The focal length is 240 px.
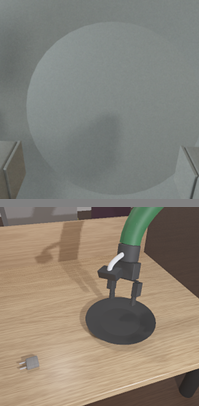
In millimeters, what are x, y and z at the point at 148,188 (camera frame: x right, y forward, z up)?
(42, 207, -76)

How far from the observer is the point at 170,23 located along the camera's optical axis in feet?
0.597

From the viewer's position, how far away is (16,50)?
20.0cm

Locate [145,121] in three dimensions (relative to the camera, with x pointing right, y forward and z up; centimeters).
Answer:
(3.7, 19.9, -1.8)

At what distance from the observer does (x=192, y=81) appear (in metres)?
0.189

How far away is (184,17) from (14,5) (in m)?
0.129

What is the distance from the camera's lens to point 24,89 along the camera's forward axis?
20.9cm

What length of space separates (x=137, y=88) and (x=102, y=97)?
2.9 centimetres

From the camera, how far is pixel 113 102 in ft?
0.658

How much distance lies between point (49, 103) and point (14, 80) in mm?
36

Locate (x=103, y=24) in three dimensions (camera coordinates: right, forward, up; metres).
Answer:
(0.003, 0.192, 0.059)

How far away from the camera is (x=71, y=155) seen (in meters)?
0.213

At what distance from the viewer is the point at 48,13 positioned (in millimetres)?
191

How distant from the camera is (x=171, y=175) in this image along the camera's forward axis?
0.203 m

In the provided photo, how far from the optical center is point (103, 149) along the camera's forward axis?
208mm
